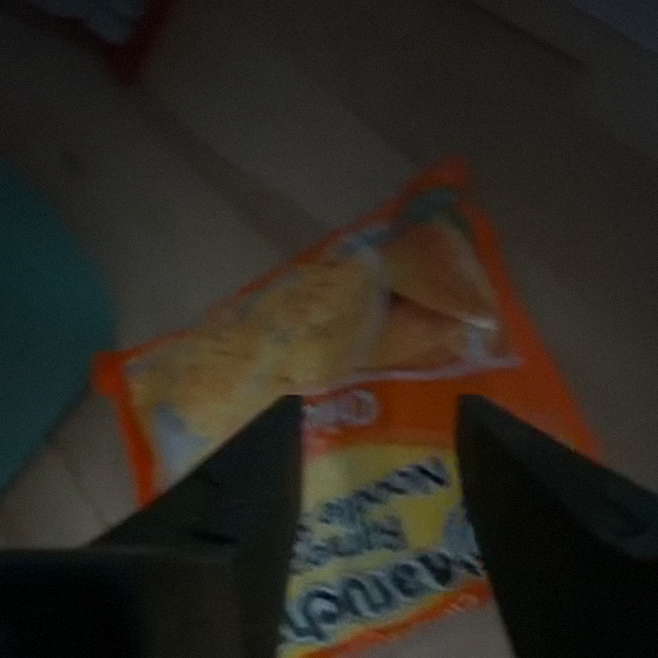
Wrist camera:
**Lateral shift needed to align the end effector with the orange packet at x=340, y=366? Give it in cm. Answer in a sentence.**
The left-right offset of the orange packet at x=340, y=366 with respect to the end effector is 1 cm to the left.

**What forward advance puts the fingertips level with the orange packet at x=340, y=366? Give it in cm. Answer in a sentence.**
The along-axis distance from the fingertips to the orange packet at x=340, y=366 works out to 6 cm.

